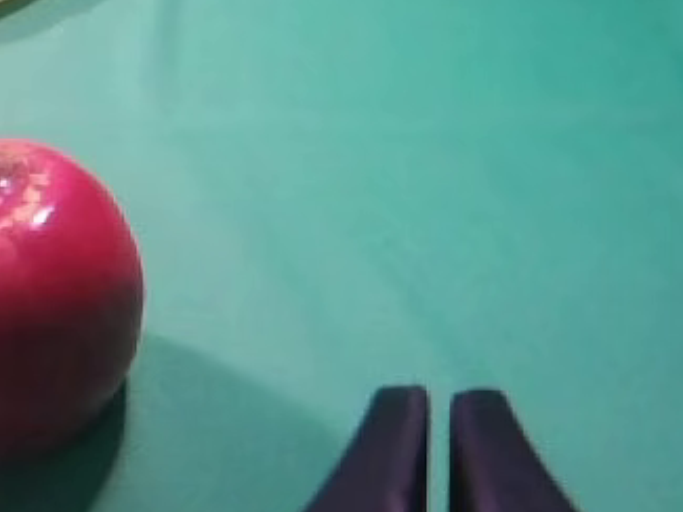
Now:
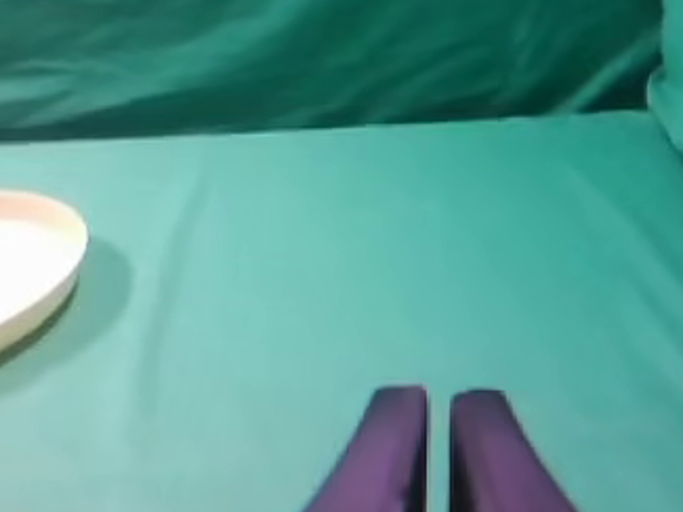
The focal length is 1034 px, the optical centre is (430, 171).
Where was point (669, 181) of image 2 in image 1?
out of view
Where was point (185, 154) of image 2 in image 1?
out of view
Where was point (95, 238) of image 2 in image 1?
out of view
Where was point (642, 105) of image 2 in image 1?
out of view
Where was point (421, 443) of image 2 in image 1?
on the gripper
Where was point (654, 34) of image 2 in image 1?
out of view
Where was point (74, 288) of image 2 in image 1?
out of view
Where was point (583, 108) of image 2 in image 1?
out of view
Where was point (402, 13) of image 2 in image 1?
out of view
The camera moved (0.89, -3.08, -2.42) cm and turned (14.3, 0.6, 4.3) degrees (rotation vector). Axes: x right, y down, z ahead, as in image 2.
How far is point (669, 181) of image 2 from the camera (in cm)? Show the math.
Match in image 1: out of view, so can't triangulate
Depth by eye ~ 62.3 cm
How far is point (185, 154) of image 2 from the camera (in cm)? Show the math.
Match in image 1: out of view, so can't triangulate
Depth by eye ~ 69.8 cm
